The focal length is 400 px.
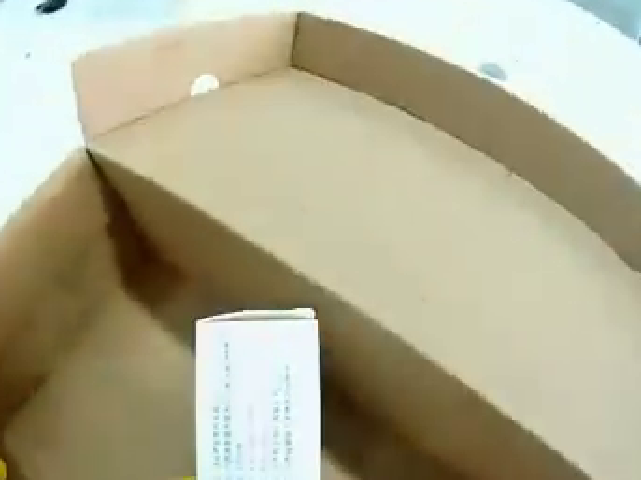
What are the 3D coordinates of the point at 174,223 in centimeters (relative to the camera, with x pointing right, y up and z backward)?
(-5.4, 0.7, -14.1)

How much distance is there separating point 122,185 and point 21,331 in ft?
0.279

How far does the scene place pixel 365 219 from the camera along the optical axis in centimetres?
13.5

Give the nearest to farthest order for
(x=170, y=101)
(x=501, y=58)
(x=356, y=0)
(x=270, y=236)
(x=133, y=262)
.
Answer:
(x=270, y=236) < (x=170, y=101) < (x=133, y=262) < (x=501, y=58) < (x=356, y=0)

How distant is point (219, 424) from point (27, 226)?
117 millimetres

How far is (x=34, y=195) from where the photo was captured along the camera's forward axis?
0.408 ft

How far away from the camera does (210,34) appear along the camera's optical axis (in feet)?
0.554

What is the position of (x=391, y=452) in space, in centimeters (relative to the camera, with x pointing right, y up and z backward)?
(3.6, -9.5, -16.0)

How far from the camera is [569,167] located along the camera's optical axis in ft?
0.586

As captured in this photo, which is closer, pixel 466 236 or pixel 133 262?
pixel 466 236

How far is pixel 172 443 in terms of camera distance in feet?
0.515

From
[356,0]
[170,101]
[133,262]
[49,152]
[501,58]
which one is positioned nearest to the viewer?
[170,101]

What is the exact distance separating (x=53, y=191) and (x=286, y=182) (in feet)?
0.305

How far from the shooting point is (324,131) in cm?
17.6

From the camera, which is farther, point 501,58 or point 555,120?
point 501,58

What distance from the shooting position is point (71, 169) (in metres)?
0.134

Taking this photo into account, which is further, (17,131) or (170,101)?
(17,131)

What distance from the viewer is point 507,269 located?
13.8 cm

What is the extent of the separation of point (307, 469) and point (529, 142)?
0.192 m

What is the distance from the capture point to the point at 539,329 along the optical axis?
4.74 inches

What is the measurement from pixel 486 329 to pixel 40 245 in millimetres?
171

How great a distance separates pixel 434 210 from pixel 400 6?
1.362ft

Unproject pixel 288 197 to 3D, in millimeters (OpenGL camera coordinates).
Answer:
(-10, 15, -134)
